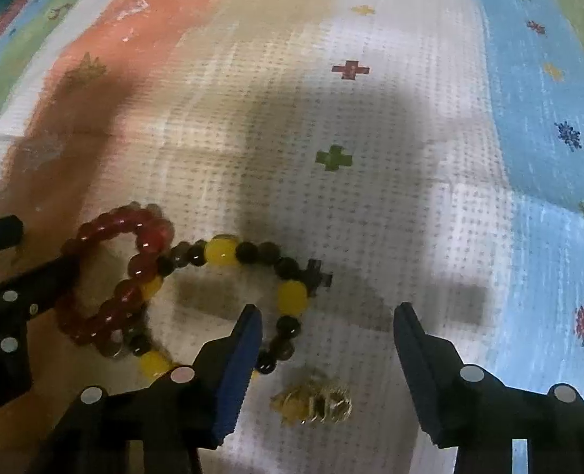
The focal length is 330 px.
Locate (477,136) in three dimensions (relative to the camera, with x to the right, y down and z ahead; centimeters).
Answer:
(9.3, -5.2, 13.9)

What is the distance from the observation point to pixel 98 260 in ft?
0.473

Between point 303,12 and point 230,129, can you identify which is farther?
point 303,12

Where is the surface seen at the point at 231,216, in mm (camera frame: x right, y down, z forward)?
(-27, -9, 141)

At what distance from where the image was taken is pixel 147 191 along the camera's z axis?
14.9 centimetres

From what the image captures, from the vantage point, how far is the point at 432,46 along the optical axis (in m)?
0.159

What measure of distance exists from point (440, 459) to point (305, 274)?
101 mm

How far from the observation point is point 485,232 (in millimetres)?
125

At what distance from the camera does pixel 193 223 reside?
0.142m

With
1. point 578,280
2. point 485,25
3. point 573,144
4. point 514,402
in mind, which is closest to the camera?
point 514,402

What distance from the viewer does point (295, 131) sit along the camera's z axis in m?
0.149

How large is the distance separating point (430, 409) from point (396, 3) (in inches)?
9.18

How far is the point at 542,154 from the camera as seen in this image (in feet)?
0.442

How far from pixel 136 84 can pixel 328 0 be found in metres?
0.137

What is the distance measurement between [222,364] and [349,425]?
0.220 ft

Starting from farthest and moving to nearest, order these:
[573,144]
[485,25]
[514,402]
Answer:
1. [485,25]
2. [573,144]
3. [514,402]

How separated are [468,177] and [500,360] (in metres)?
0.085

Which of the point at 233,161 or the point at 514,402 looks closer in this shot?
the point at 514,402

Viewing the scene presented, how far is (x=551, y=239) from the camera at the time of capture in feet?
0.395

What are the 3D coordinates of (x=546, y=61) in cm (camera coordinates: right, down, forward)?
(17.9, -12.9, 15.5)

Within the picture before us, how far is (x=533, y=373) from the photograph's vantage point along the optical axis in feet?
0.355

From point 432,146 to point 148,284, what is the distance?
0.143m
